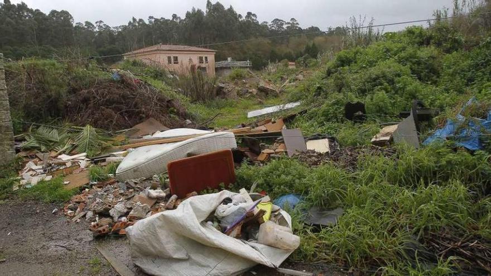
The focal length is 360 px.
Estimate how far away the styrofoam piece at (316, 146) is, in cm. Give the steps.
Endpoints: (306, 147), (329, 145)
Physical size ≈ 35.6 cm
Size in the image = sqrt((329 - 306)^2 + (147 - 145)^2) = 23 px
Depth = focal length * physical size / size in the image = 360 * 35.6 / 23 = 557.2 cm
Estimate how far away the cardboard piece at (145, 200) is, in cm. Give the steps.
Endpoints: (133, 196), (155, 203)
Physical size ≈ 25.8 cm
Size in the image = sqrt((155 - 133)^2 + (203 - 196)^2) = 23 px
Depth = focal length * physical size / size in the image = 360 * 25.8 / 23 = 403.8 cm
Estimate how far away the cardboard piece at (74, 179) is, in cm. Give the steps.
Endpoints: (64, 186), (89, 178)
Physical size ≈ 37.7 cm
Size in the image = sqrt((89 - 64)^2 + (186 - 178)^2) = 26 px
Depth = focal length * physical size / size in the image = 360 * 37.7 / 26 = 522.0 cm
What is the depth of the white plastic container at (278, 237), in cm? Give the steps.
Endpoints: (258, 230), (300, 241)
Physical size ≈ 34.6 cm
Size in the image = sqrt((300 - 258)^2 + (241 - 230)^2) = 43 px
Depth = focal length * physical size / size in the image = 360 * 34.6 / 43 = 289.7 cm
